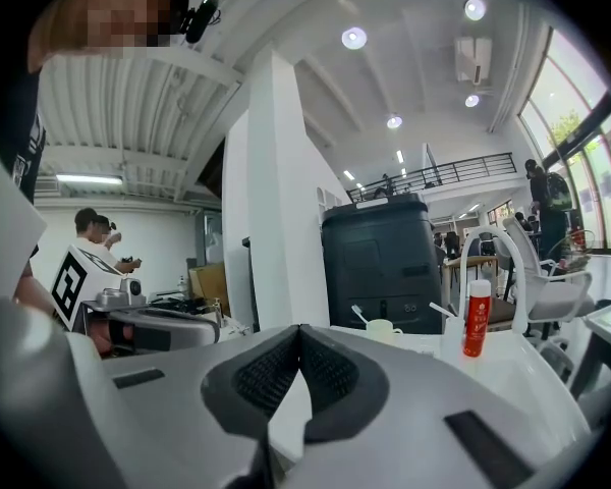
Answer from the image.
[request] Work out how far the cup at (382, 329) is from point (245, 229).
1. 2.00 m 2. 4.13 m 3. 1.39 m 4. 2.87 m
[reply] 3
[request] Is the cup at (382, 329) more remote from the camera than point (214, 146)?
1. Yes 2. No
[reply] 2
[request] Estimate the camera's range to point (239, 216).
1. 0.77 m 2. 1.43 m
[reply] 2
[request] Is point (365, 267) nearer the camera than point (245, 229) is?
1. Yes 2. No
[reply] 1
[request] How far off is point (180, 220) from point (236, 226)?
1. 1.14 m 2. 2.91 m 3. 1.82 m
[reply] 2
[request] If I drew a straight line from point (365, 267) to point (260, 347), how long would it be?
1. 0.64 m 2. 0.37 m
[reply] 1
